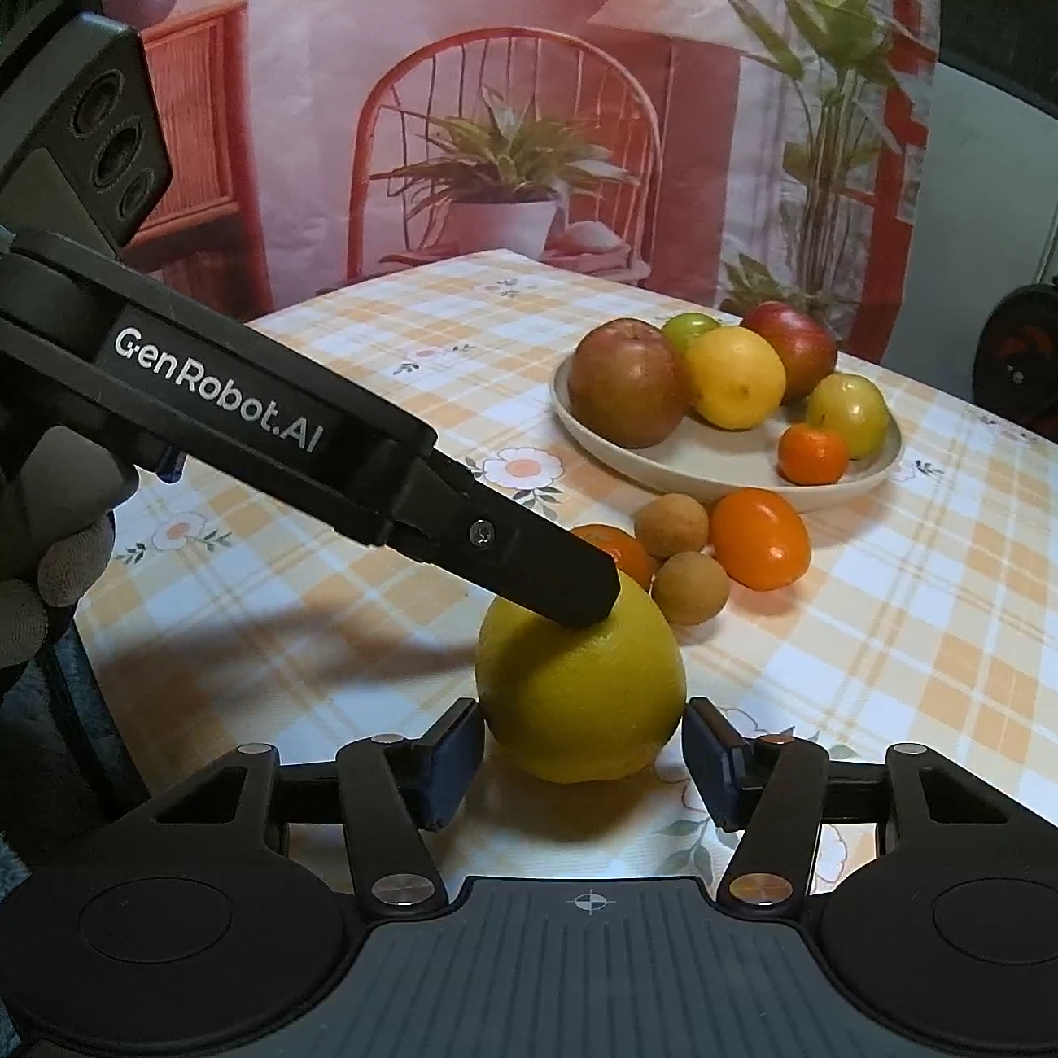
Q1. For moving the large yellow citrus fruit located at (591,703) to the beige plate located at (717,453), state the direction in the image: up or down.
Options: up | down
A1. up

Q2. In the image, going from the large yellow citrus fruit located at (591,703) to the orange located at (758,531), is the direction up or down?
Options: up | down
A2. up

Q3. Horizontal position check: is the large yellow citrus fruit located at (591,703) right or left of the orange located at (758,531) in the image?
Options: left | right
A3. left

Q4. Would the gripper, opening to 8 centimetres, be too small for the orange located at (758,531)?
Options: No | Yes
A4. No

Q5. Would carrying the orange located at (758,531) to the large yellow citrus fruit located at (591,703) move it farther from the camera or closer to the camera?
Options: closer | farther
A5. closer

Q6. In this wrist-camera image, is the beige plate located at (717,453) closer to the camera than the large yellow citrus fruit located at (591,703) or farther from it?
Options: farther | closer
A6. farther

